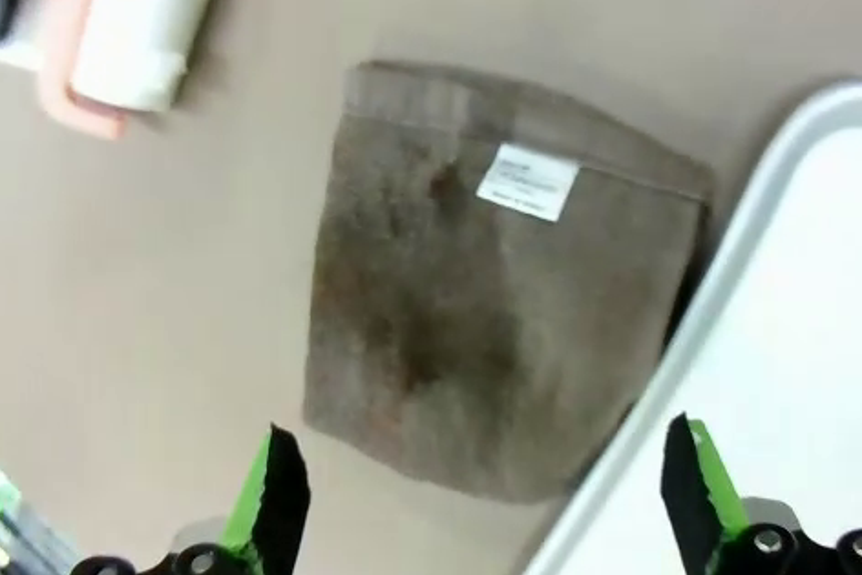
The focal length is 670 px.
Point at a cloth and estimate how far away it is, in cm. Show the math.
Pixel: (486, 336)
Endpoints: (432, 480), (542, 90)
Size in pixels = sqrt((542 - 432)^2 + (480 - 90)^2) = 405 px
Real size ≈ 17.0 cm
Depth = focal length * real size / size in pixels = 670 * 17.0 / 405 = 28.1 cm
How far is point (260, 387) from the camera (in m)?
0.322
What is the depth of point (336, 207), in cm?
28.0
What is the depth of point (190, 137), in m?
0.314
